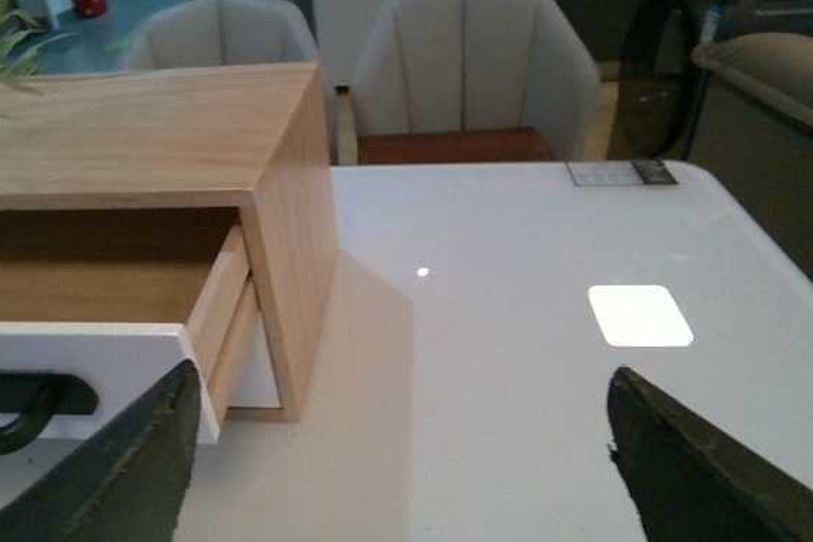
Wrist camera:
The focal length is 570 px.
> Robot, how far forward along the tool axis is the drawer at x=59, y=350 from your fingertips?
approximately 13.1 cm
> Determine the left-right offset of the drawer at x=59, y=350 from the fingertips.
left 14.9 cm
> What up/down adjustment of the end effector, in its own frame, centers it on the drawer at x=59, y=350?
down 10.2 cm
